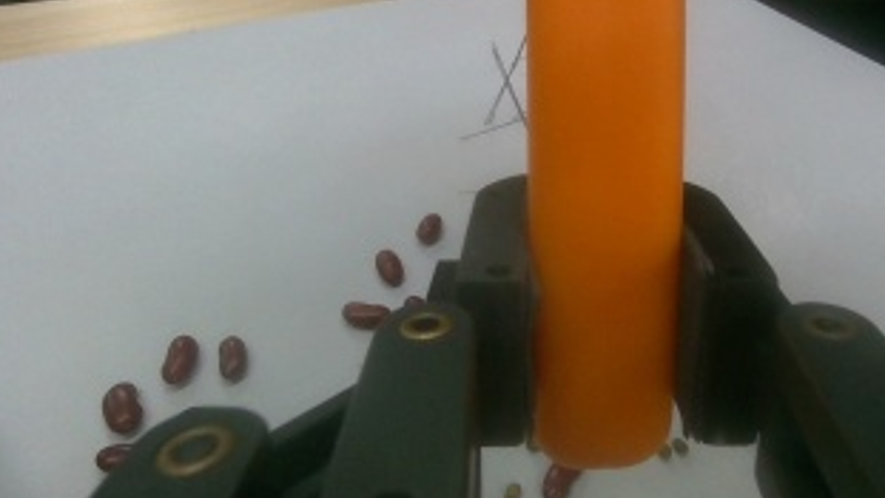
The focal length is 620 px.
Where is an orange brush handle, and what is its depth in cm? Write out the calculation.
Position in the image: (607, 160)
Edges: (530, 159), (681, 159)
Size in pixels = 681 − 530 = 151 px
Physical size ≈ 2.1 cm
Distance = focal length × physical size ÷ size in pixels = 620 × 2.1 ÷ 151 = 8.6 cm
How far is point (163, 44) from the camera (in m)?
0.31
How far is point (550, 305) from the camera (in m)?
0.09
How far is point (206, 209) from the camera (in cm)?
23.4
